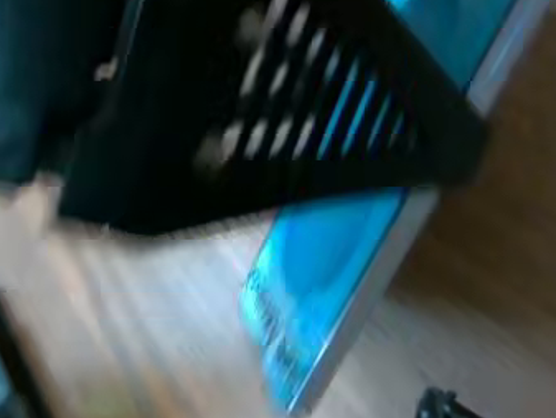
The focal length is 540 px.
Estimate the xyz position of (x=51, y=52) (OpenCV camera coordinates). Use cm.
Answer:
(-3.2, -2.2, 7.1)

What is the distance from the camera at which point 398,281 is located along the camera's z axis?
0.661 ft

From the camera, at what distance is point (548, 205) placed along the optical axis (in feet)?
0.567

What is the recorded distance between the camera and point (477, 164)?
0.389 feet

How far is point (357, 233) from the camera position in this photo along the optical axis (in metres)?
0.134

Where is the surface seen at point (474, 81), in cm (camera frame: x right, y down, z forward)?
(3.9, -2.6, 11.5)

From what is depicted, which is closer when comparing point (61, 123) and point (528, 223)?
point (61, 123)

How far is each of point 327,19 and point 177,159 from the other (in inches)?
1.28

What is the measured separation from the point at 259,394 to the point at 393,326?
7.5 centimetres

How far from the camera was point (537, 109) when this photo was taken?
0.578 ft

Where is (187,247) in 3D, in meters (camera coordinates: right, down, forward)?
(-0.048, 0.020, 0.278)

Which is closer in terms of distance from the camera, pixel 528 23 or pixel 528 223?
pixel 528 23

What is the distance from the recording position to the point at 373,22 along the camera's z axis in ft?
0.300

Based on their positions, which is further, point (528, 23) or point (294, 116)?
point (528, 23)

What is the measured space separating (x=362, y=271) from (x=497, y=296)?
0.240 feet

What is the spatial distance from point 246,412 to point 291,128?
18.8 cm

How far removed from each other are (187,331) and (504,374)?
153mm

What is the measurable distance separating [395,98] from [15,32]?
0.213ft

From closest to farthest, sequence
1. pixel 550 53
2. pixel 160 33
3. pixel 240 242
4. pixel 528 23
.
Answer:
pixel 160 33 < pixel 528 23 < pixel 550 53 < pixel 240 242

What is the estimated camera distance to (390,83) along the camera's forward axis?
3.87 inches

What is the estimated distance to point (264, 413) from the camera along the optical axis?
238 mm

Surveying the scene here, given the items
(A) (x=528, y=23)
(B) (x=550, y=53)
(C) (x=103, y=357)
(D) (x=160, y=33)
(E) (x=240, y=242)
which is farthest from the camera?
(C) (x=103, y=357)

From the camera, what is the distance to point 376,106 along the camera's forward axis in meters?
0.099
